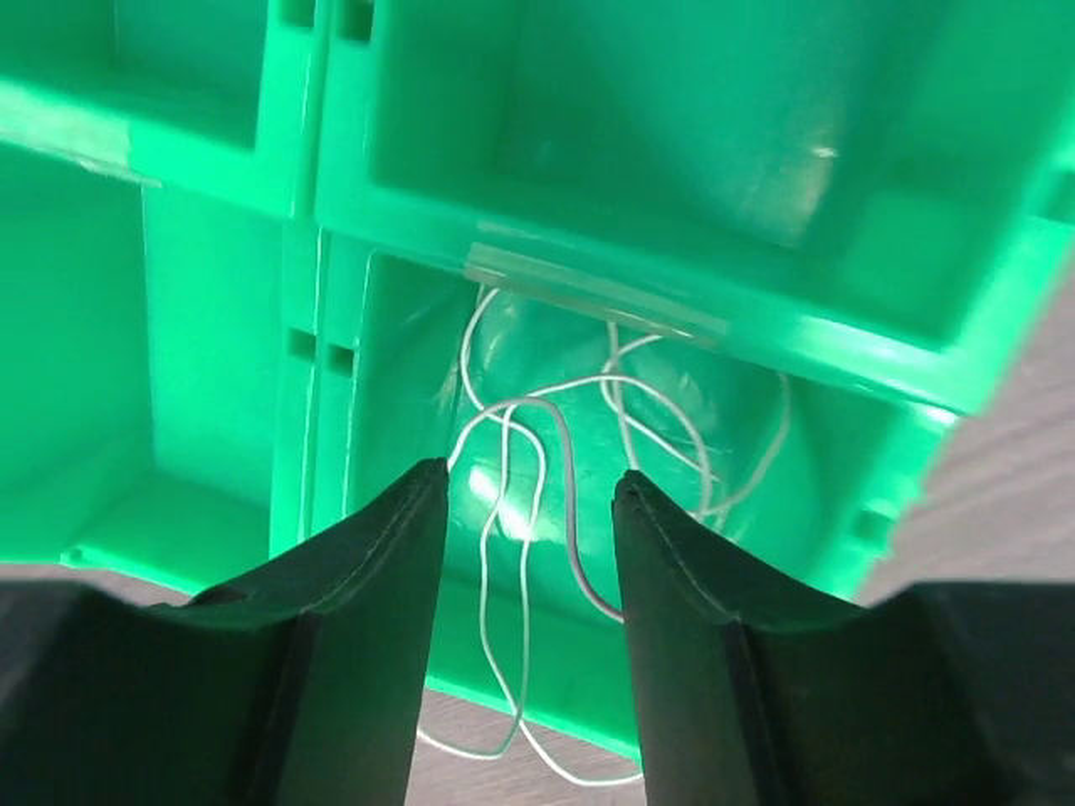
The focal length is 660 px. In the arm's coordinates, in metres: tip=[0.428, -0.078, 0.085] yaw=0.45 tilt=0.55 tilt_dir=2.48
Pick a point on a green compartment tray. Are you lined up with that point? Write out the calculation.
Green compartment tray: pixel (827, 188)
Going straight down, the gripper lands at: (587, 381)
Gap right in the image ~ 0.062 m
Gap up in the image ~ 0.060 m
Image right, in the arm's axes = (cos(yaw), sin(yaw)) = (cos(0.45), sin(0.45)) = (0.900, 0.435)
Image up, in the arm's axes = (-sin(yaw), cos(yaw)) = (-0.435, 0.900)
Move = gap right * image right + gap up * image up = 0.062 * (0.900, 0.435) + 0.060 * (-0.435, 0.900) = (0.030, 0.081) m
New position = tip + move = (0.428, -0.078) + (0.030, 0.081) = (0.458, 0.003) m
Length of the move = sqrt(0.030**2 + 0.081**2) = 0.086 m
Lined up (within 0.02 m)? 0.086 >= 0.02, so no
